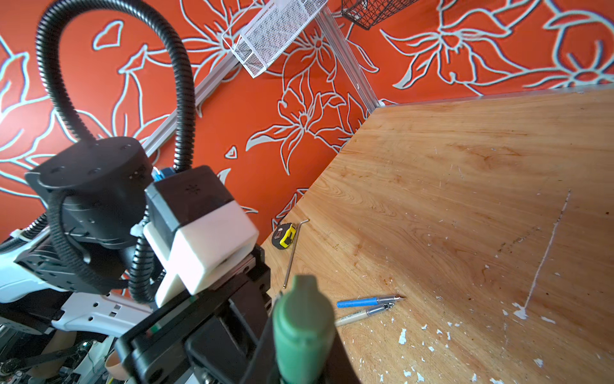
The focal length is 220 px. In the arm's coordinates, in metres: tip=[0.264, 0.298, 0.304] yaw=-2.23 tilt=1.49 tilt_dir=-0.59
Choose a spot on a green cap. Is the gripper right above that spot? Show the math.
Green cap: at (302, 332)
Going straight down, the gripper lands: below the picture
Error right in the picture ≈ 0.018 m
Error up in the picture ≈ -0.022 m (measured parallel to the ground, though from here the point appears above the landing spot)
Picture right, in the arm's axes = (cos(yaw), sin(yaw)) = (cos(-2.23), sin(-2.23)) = (-0.612, -0.790)
Picture up, in the arm's axes = (-sin(yaw), cos(yaw)) = (0.790, -0.612)
Move = error right × picture right + error up × picture up = 0.018 × (-0.612, -0.790) + (-0.022) × (0.790, -0.612) = (-0.028, -0.001) m
Target = tip + move = (0.264, 0.298) + (-0.028, -0.001) = (0.236, 0.297) m
Distance to move = √((-0.028)² + (-0.001)²) = 0.028 m
Lined up (within 0.02 m)? 0.028 ≥ 0.02, so no
